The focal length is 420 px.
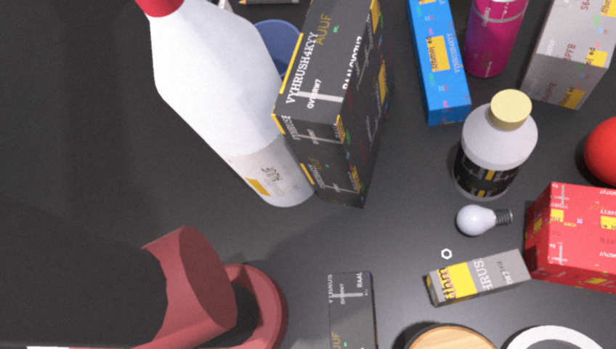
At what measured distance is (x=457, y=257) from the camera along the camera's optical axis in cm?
45.0

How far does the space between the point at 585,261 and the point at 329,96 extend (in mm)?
251

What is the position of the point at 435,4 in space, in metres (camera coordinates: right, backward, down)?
(0.159, -0.528, -0.212)

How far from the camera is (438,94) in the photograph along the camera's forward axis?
48.2 centimetres

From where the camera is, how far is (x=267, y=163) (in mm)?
399

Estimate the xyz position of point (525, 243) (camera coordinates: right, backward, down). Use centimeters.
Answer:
(22.6, -43.9, 7.1)

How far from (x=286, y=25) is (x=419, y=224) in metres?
0.275

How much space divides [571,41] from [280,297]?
0.396m

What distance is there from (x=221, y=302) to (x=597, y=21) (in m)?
0.448

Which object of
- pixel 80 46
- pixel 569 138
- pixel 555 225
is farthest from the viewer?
pixel 80 46

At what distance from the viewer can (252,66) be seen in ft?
0.990

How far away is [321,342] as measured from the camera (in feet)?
1.470

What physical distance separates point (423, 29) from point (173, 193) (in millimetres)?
379

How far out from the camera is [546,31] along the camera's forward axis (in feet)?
1.425

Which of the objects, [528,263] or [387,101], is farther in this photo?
[387,101]

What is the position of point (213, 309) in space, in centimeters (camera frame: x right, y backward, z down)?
(-6.5, -28.8, 9.2)

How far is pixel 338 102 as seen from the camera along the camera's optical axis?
0.310 m

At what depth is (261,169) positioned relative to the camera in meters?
0.405

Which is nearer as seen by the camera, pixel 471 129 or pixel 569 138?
pixel 471 129

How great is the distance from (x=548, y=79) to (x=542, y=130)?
0.058m

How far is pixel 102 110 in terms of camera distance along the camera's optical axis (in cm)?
63.6

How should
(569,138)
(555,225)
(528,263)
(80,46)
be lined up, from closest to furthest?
(555,225)
(528,263)
(569,138)
(80,46)

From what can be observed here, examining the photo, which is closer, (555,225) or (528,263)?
(555,225)
